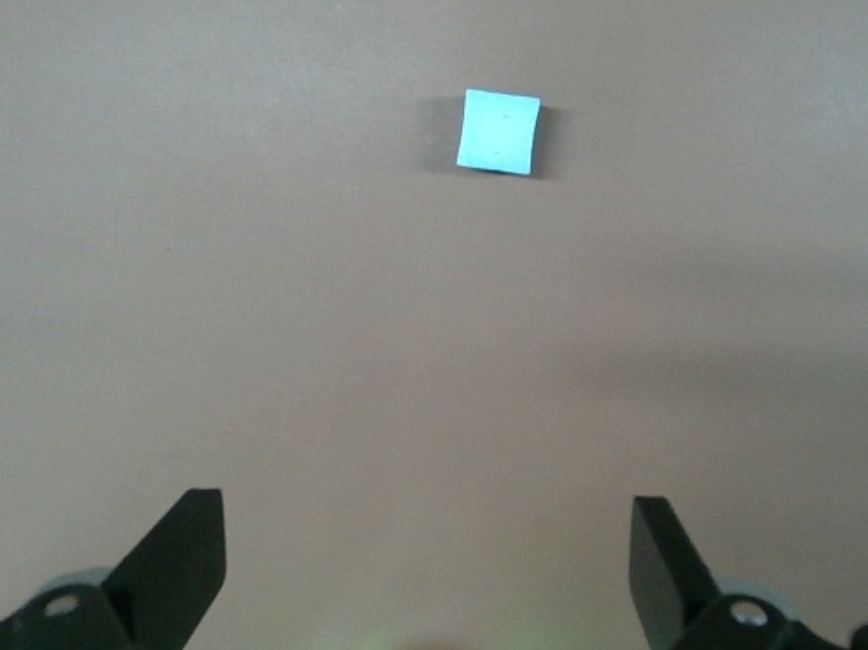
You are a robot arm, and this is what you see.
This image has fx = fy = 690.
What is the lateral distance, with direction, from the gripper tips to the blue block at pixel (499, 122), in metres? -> Right by 0.032m.
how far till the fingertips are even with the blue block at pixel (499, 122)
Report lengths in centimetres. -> 40.8cm.
